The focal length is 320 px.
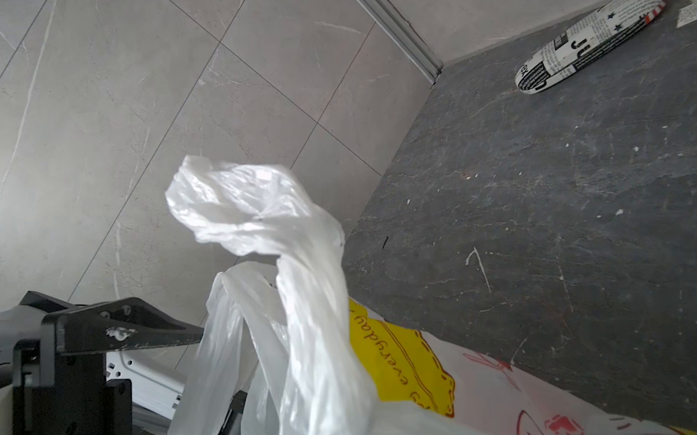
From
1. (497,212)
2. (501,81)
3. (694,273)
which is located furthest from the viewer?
(501,81)

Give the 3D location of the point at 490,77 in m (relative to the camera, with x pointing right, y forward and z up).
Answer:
(0.257, 0.603, 0.236)

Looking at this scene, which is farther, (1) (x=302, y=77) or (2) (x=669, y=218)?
(1) (x=302, y=77)

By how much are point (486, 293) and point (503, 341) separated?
0.059 m

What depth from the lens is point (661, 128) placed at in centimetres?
32.8

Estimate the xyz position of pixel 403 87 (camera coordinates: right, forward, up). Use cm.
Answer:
(13.6, 81.8, 30.0)

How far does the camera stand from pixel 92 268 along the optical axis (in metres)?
0.618

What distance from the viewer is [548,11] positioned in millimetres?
558

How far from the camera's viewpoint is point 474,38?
0.693 metres

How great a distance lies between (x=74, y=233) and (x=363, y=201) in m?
0.609

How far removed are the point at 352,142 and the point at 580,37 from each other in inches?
18.38

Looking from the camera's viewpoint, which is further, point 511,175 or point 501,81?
point 501,81

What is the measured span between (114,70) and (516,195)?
0.705 m

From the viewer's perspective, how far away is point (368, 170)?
32.11 inches

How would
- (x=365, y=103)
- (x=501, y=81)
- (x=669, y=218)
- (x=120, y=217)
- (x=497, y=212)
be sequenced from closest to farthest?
(x=669, y=218), (x=497, y=212), (x=501, y=81), (x=120, y=217), (x=365, y=103)

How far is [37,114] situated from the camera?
1.822 ft

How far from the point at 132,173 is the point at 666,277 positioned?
778 millimetres

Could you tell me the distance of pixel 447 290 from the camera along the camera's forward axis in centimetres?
43.6

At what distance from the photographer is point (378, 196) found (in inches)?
28.34

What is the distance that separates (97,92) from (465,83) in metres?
0.699

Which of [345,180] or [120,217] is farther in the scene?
[345,180]

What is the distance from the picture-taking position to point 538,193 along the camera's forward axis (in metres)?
0.401

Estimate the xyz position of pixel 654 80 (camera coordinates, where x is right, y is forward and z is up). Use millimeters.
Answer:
(324, 357, 135)
